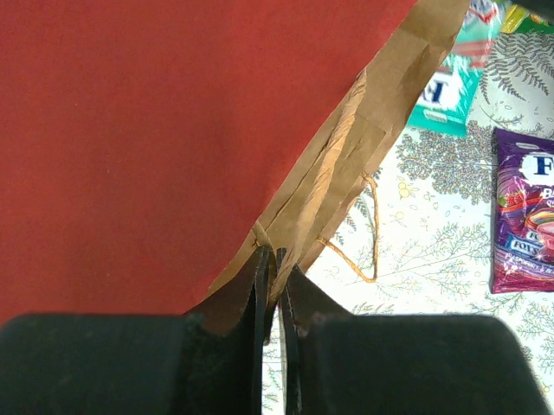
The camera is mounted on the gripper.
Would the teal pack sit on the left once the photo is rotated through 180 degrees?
yes
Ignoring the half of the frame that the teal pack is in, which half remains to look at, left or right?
left
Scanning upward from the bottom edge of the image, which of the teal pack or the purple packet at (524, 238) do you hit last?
the teal pack
